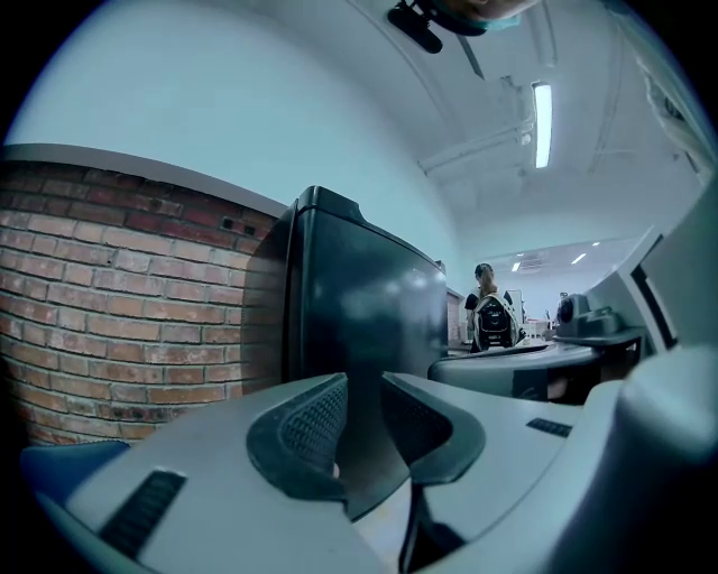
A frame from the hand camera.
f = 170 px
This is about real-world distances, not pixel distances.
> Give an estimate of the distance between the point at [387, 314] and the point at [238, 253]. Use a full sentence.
A straight line from the point at [387, 314] to the point at [238, 253] would be 529mm long.
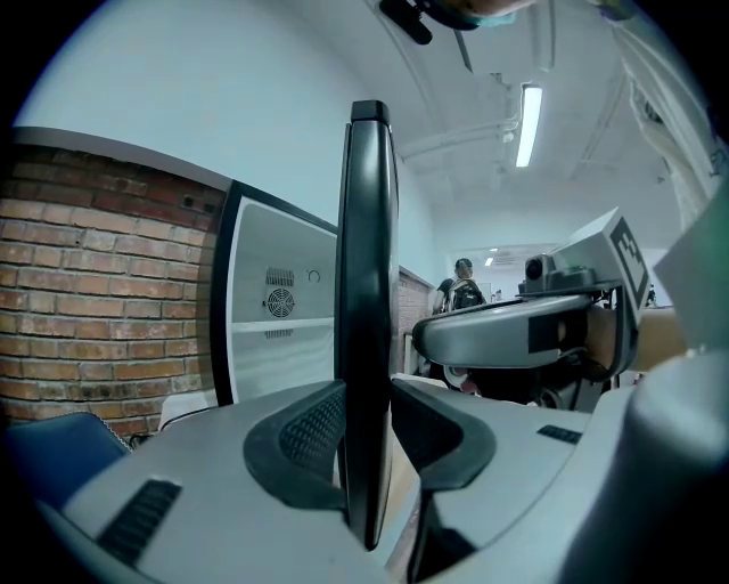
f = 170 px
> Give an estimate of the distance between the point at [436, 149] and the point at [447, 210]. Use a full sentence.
A straight line from the point at [436, 149] to the point at [447, 210] would be 1574mm long.
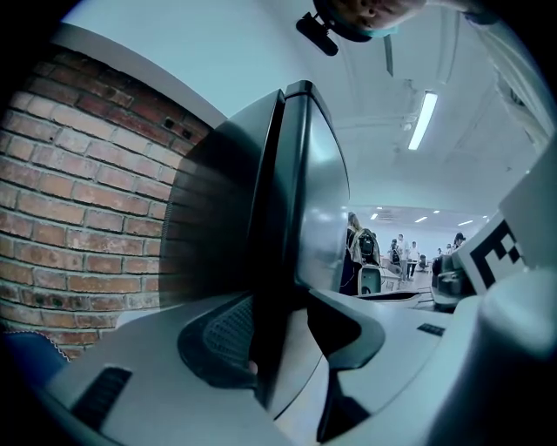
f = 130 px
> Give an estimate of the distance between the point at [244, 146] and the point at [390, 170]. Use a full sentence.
A straight line from the point at [244, 146] to the point at [390, 170] would be 3791mm long.
